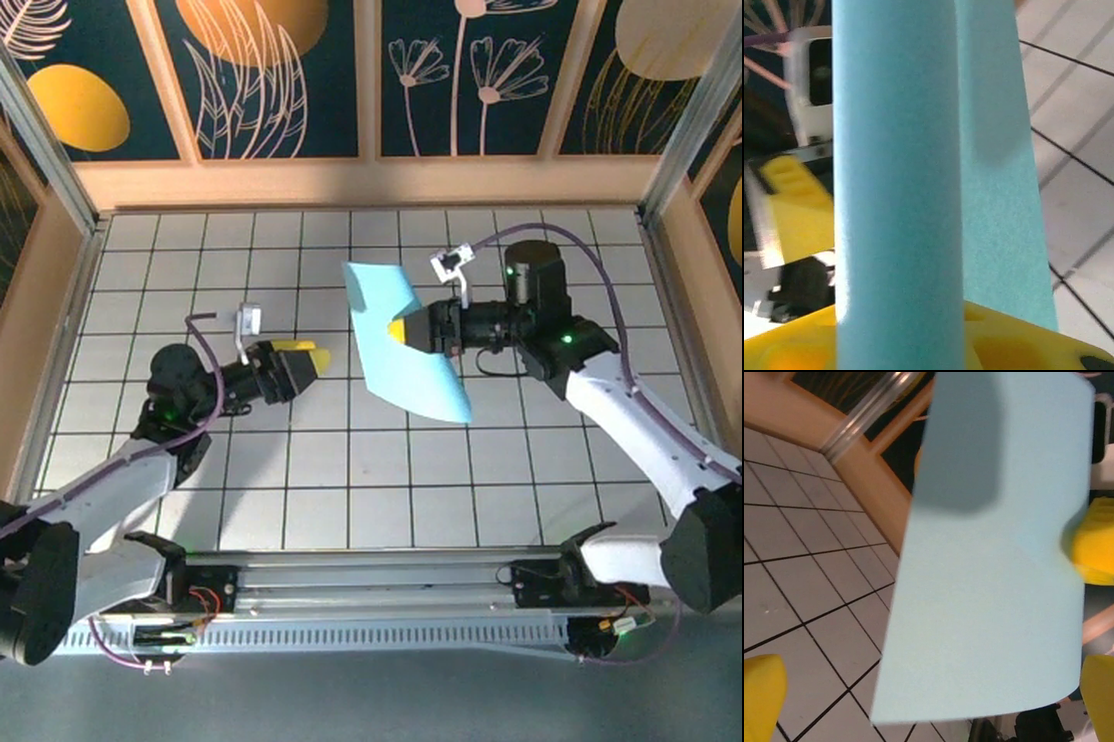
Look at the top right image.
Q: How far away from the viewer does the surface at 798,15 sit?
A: about 62.3 cm
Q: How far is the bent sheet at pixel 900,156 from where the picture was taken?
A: about 4.8 cm
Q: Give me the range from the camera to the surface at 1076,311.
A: about 37.2 cm
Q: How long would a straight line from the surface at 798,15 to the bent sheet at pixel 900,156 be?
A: about 67.1 cm
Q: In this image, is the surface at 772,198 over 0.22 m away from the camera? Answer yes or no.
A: no
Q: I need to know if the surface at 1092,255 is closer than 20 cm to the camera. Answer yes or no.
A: no
